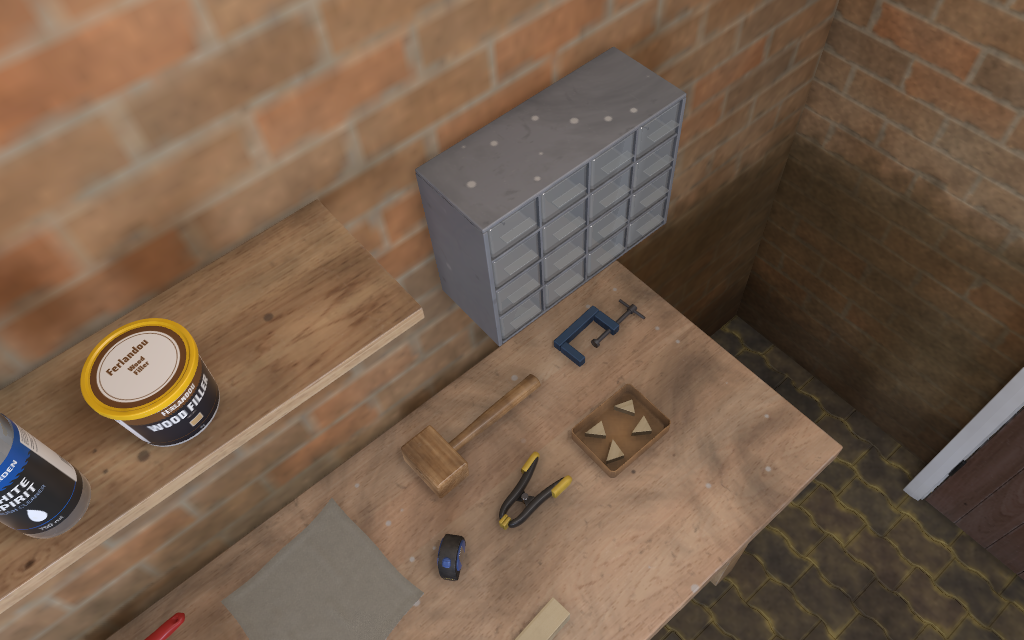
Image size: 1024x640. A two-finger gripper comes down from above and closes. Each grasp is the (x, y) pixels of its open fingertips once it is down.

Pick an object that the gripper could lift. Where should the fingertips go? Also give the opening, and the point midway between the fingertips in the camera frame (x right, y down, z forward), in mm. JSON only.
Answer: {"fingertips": [[434, 553], [468, 559]], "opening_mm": 61, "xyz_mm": [-108, 419, 1356]}

